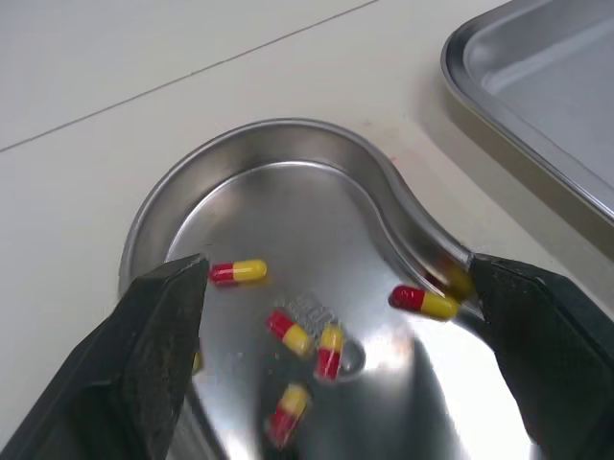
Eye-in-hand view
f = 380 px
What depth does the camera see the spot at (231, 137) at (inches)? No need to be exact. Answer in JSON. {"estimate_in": 7}
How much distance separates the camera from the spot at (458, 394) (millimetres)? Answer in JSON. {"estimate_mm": 118}
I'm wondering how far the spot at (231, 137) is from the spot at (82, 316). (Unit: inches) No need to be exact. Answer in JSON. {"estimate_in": 4}
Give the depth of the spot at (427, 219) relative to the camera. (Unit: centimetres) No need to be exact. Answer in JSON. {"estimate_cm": 13}
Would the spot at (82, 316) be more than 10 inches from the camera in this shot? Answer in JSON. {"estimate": false}
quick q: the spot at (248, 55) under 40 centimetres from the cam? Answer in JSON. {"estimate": true}
